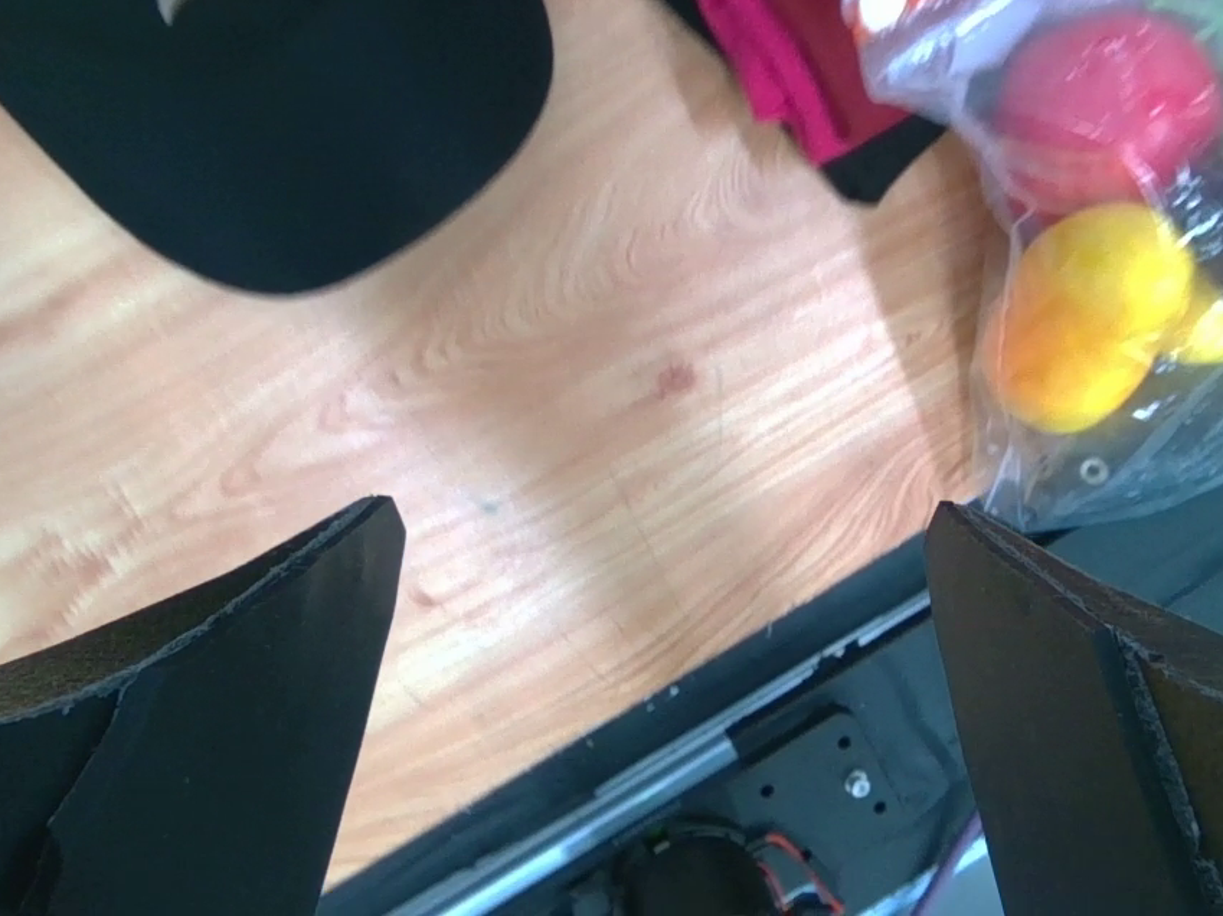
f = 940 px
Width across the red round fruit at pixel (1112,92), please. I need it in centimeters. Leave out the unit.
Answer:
7.8
